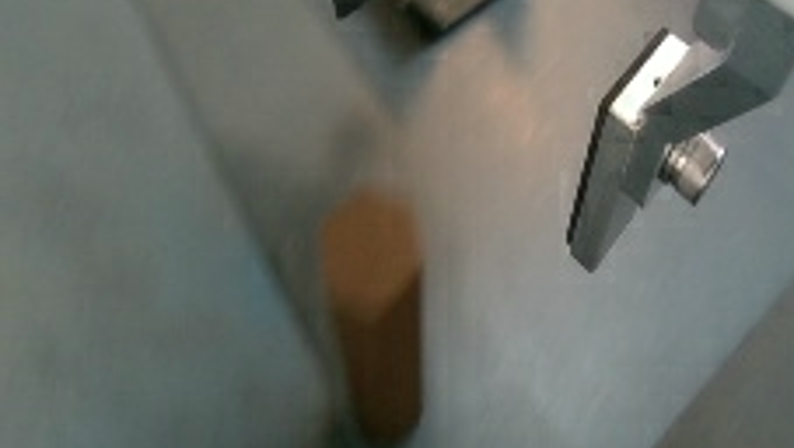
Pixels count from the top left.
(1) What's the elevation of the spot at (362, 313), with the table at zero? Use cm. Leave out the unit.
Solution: 10.1
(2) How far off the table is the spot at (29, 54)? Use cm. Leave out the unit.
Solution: 6.0
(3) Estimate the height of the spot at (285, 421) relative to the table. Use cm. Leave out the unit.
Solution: 2.9
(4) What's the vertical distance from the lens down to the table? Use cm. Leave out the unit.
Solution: 23.8
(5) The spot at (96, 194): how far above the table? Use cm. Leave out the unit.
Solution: 5.6
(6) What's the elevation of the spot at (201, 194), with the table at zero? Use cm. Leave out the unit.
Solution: 2.3
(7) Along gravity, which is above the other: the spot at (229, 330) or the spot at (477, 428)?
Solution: spot at (229, 330)
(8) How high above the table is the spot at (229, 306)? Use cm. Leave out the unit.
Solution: 3.1
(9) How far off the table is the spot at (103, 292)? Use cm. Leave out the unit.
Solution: 6.3
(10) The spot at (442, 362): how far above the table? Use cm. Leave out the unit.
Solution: 0.0
